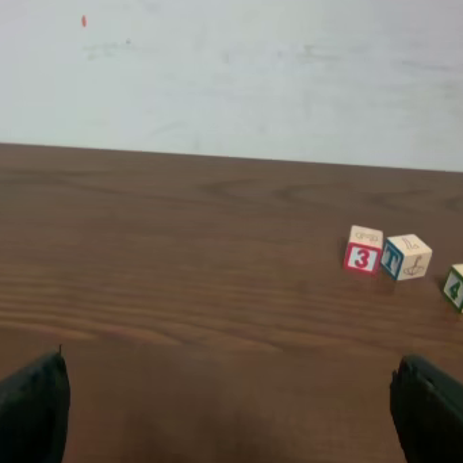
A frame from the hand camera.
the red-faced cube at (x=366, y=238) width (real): 3.0 cm
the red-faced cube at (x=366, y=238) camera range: 40.2 cm
